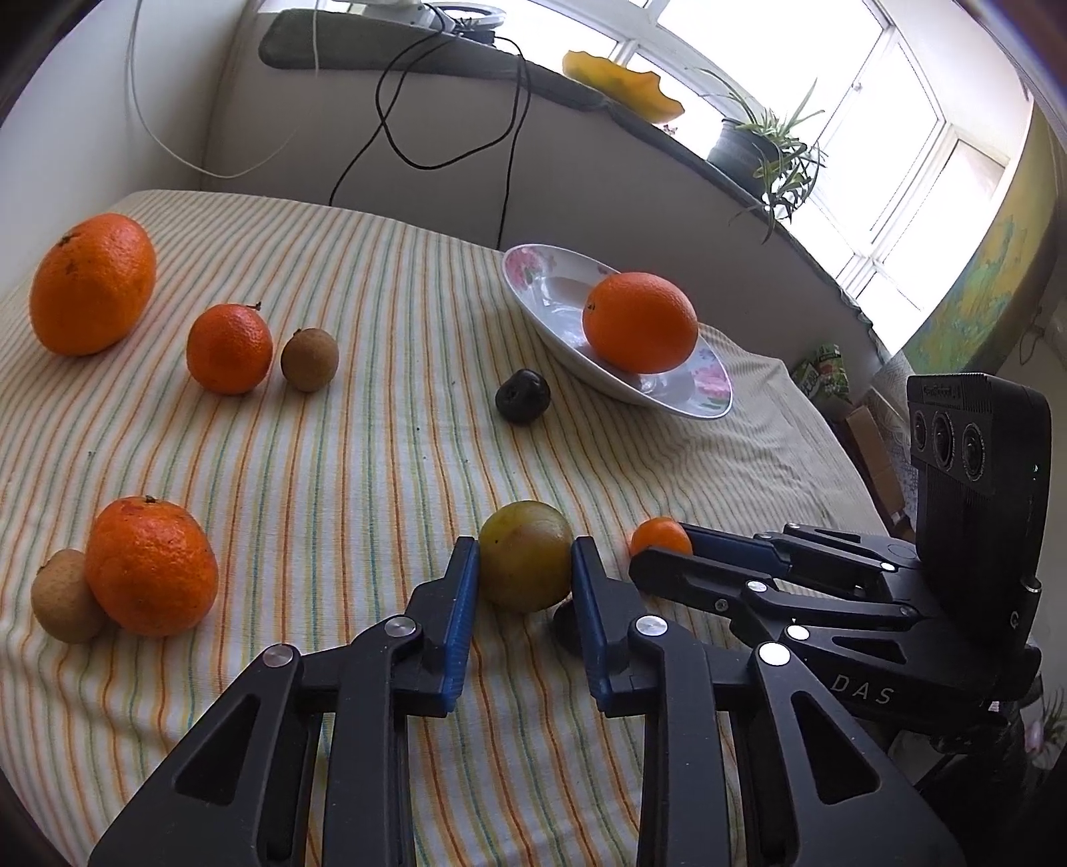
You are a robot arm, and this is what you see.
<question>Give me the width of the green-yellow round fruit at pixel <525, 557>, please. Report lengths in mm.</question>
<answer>roughly 26 millimeters</answer>
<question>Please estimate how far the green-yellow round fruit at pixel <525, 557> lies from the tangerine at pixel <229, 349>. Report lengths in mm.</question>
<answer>roughly 127 millimeters</answer>
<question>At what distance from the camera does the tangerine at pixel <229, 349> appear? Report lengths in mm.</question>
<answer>roughly 118 millimeters</answer>
